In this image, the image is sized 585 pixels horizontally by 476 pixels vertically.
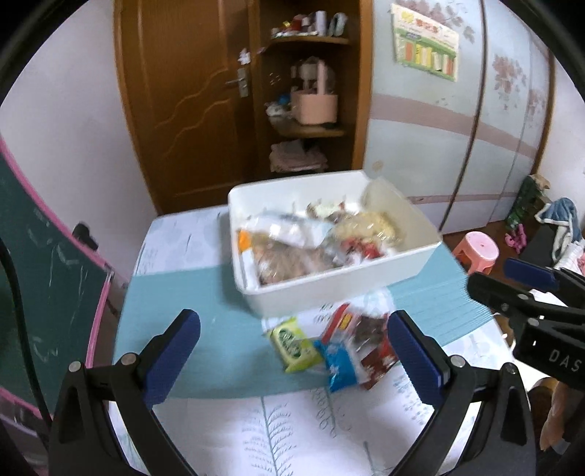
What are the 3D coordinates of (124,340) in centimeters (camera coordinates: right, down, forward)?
(-27.5, 15.4, 27.5)

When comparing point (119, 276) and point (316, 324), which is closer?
point (316, 324)

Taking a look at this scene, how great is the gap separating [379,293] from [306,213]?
238 millimetres

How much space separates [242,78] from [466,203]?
66.80 inches

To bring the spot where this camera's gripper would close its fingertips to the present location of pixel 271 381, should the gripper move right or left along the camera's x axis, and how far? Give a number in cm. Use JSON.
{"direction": "left", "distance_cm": 2.4}

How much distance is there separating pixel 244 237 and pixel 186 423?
28.8cm

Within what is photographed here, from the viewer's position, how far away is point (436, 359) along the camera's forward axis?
0.208 feet

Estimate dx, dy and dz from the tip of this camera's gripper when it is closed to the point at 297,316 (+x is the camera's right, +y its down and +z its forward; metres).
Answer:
(0.010, 0.065, 0.189)

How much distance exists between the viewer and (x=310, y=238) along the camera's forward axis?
332mm

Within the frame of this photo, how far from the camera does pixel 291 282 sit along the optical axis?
257 mm

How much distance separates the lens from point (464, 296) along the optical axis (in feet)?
1.041

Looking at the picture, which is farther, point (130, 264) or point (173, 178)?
point (173, 178)

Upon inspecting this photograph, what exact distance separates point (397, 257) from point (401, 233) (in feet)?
0.472

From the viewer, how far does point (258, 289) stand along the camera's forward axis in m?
0.252

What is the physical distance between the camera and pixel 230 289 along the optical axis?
14.04 inches

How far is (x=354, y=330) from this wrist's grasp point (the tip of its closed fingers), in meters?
0.182

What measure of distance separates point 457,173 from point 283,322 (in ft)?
4.488

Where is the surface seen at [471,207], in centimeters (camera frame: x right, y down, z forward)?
(135.0, -30.5, 125.6)

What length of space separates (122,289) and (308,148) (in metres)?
1.354

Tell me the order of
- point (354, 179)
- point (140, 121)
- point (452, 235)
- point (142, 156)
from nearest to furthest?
point (354, 179), point (140, 121), point (142, 156), point (452, 235)

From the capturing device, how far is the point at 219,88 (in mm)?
1058

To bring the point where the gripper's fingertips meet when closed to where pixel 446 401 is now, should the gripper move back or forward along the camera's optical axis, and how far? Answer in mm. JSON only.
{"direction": "back", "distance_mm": 86}

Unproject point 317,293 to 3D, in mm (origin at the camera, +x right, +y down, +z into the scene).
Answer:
(36, 60, 292)

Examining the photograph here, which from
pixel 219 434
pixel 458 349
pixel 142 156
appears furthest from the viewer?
pixel 142 156

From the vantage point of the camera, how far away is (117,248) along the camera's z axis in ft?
3.200

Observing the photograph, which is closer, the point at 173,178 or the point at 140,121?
the point at 140,121

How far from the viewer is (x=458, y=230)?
141.0 cm
